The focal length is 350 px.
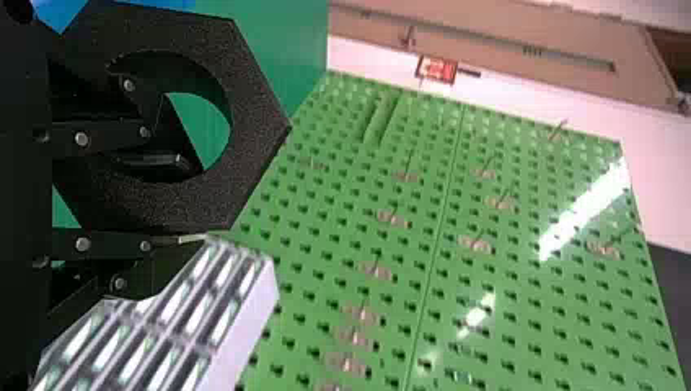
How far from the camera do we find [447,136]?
42.10 inches

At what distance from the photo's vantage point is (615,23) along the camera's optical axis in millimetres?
1995

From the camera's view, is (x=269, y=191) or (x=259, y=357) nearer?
(x=259, y=357)

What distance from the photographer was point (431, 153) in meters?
1.009

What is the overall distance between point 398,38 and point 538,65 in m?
0.668

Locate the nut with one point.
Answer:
[259, 123]

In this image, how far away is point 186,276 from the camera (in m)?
0.555

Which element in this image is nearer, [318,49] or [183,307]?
[183,307]

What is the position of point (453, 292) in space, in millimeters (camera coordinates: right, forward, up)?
(224, 737, -197)

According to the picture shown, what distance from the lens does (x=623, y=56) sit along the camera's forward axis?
1.741m

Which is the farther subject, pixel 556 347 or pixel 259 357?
pixel 556 347

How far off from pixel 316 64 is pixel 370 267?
72.1 cm

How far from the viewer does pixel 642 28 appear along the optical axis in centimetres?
197.9

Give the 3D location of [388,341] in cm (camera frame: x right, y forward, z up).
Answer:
(7.8, 66.4, -27.0)

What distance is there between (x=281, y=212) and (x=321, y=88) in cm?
53.7

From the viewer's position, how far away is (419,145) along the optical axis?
3.379ft

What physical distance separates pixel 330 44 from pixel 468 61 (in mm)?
643

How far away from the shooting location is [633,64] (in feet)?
5.535
